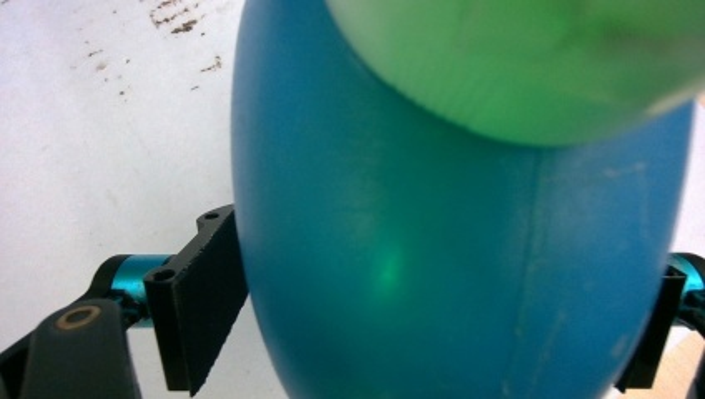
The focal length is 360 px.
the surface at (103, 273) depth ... 3.0 inches
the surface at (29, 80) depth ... 8.1 inches
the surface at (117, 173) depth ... 7.8 inches
